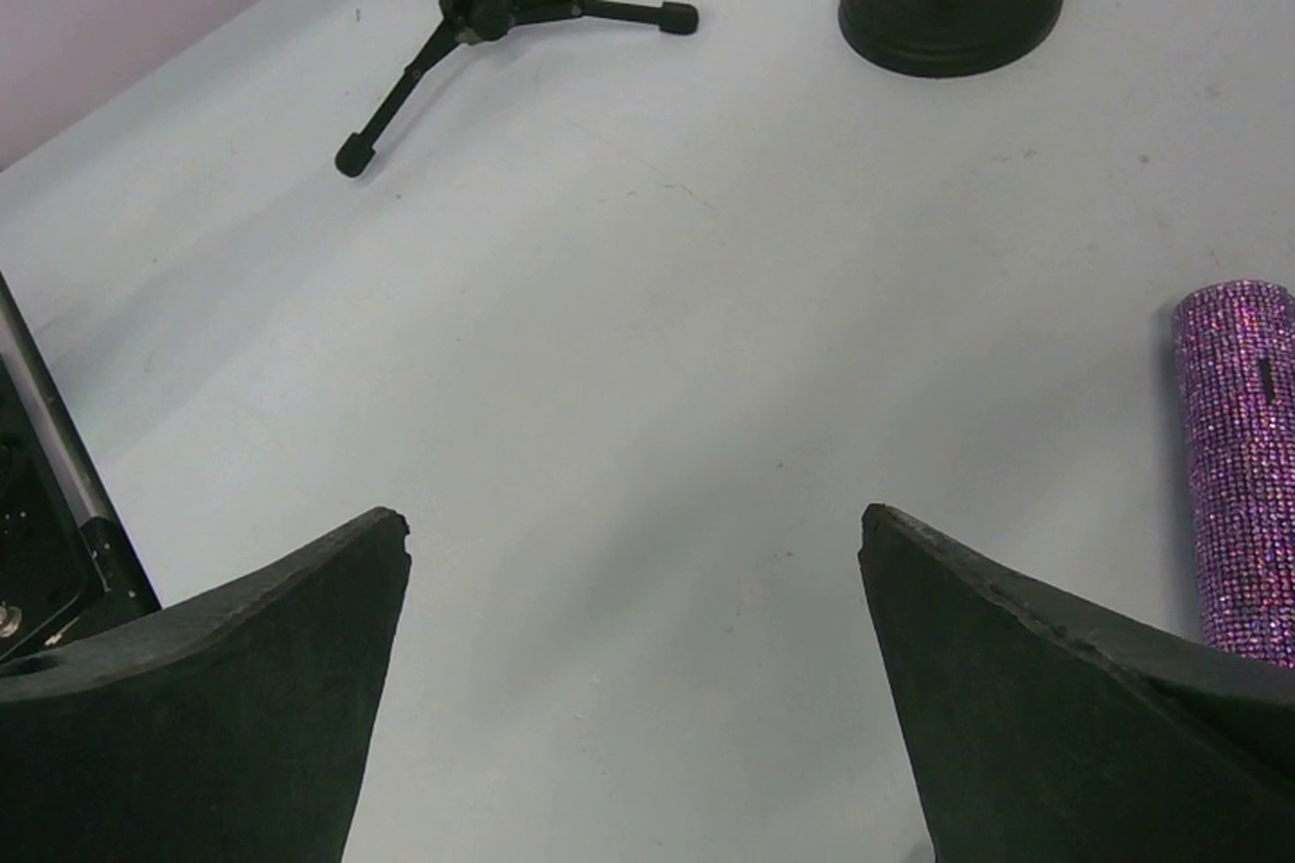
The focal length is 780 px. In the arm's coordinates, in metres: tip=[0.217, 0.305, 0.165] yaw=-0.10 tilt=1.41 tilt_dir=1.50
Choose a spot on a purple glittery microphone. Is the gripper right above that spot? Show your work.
Purple glittery microphone: pixel (1277, 567)
Spot straight below the gripper: (725, 686)
Gap right in the image ≈ 0.168 m
Gap up in the image ≈ 0.019 m
Image right, in the arm's axes = (cos(yaw), sin(yaw)) = (cos(-0.10), sin(-0.10)) = (0.995, -0.100)
Image up, in the arm's axes = (-sin(yaw), cos(yaw)) = (0.100, 0.995)
Move = gap right × image right + gap up × image up = 0.168 × (0.995, -0.100) + 0.019 × (0.100, 0.995) = (0.169, 0.002) m
Target = tip + move = (0.217, 0.305) + (0.169, 0.002) = (0.386, 0.307) m
Distance to move = √(0.169² + 0.002²) = 0.169 m
Lined up (within 0.02 m)? 0.169 ≥ 0.02, so no
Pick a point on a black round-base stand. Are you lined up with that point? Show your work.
Black round-base stand: pixel (928, 36)
Spot straight below the gripper: (725, 686)
Gap right in the image ≈ 0.123 m
Gap up in the image ≈ 0.304 m
Image right, in the arm's axes = (cos(yaw), sin(yaw)) = (cos(-0.10), sin(-0.10)) = (0.995, -0.100)
Image up, in the arm's axes = (-sin(yaw), cos(yaw)) = (0.100, 0.995)
Move = gap right × image right + gap up × image up = 0.123 × (0.995, -0.100) + 0.304 × (0.100, 0.995) = (0.153, 0.290) m
Target = tip + move = (0.217, 0.305) + (0.153, 0.290) = (0.370, 0.595) m
Distance to move = √(0.153² + 0.290²) = 0.328 m
Lined up (within 0.02 m)? 0.328 ≥ 0.02, so no
